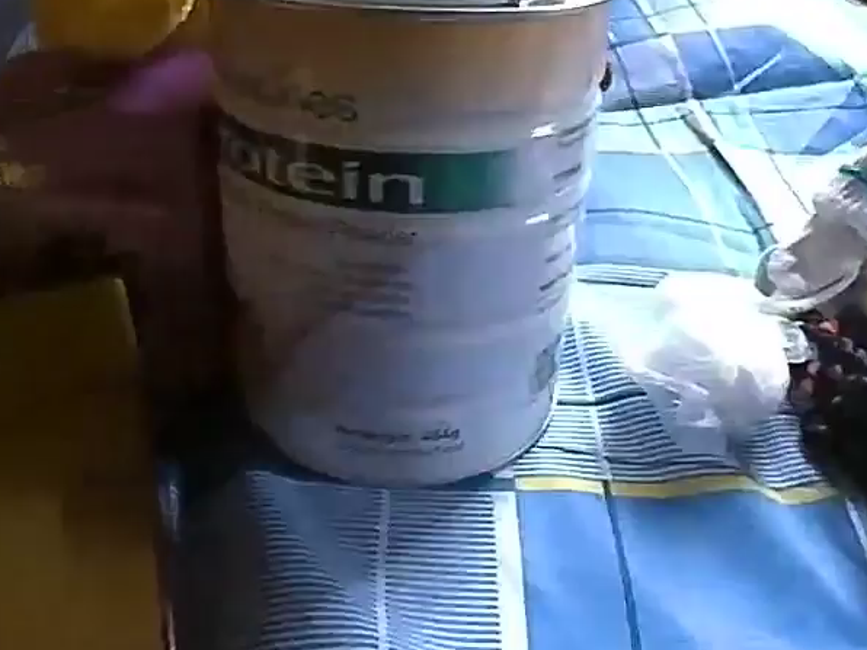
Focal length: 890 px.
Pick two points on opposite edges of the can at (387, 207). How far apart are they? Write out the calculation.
True size ≈ 11.2 cm
Edges: (222, 213), (583, 202)
Apparent size = √((583 − 222)² + (213 − 202)²) = 361 px
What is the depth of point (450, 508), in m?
0.296
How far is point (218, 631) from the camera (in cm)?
25.8
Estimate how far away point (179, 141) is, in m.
0.279
